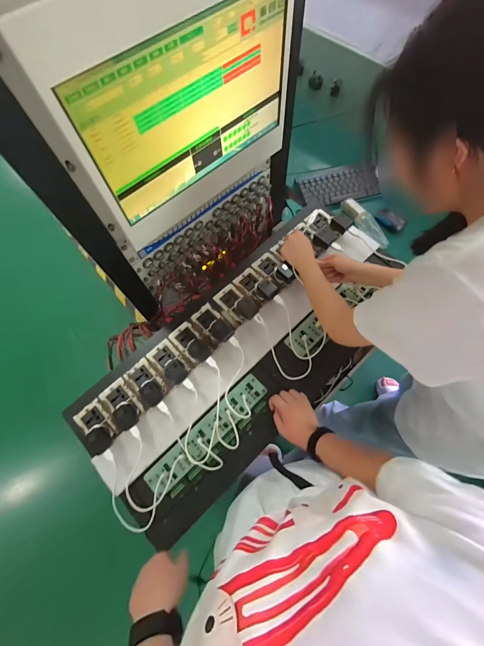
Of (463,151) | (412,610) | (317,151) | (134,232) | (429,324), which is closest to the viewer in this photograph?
(412,610)

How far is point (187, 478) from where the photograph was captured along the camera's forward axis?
608mm

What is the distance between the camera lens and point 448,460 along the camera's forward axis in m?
0.53

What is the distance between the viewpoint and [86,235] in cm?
55.1

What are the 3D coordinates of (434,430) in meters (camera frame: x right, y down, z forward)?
(0.364, 0.203, 0.530)

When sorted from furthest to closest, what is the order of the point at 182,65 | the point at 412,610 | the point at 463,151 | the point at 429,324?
the point at 182,65, the point at 429,324, the point at 463,151, the point at 412,610

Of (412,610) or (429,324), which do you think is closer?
(412,610)

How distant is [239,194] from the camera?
0.80m

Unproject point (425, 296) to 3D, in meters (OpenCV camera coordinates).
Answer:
(0.236, -0.034, 0.362)

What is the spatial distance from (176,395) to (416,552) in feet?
1.71

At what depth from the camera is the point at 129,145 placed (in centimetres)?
45.9

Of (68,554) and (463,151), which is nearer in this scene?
(463,151)

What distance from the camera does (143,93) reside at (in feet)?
1.37

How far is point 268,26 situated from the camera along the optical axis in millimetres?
486

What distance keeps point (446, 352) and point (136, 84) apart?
1.858ft

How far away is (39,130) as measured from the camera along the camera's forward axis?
1.318ft

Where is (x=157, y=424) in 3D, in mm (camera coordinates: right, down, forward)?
(-192, 230, 637)

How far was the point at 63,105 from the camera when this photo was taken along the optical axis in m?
0.36

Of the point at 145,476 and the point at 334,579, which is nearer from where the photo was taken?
the point at 334,579

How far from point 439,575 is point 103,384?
72.8 centimetres

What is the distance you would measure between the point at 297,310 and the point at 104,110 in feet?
1.75

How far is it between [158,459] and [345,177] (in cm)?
97.2

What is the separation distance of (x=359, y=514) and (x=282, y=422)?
0.33 metres
